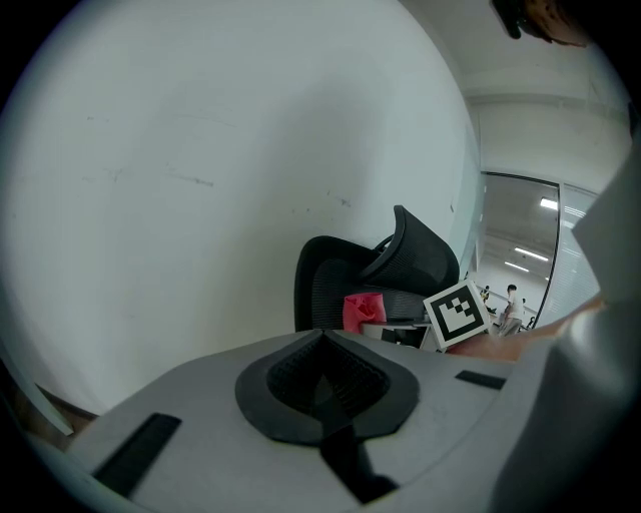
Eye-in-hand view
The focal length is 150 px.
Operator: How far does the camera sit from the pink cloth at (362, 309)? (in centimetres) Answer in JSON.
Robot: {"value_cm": 24.6}
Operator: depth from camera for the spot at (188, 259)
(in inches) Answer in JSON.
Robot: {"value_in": 7.7}
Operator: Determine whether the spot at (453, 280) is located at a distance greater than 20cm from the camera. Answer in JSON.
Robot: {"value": true}
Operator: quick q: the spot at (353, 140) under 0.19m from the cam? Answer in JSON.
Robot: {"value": false}
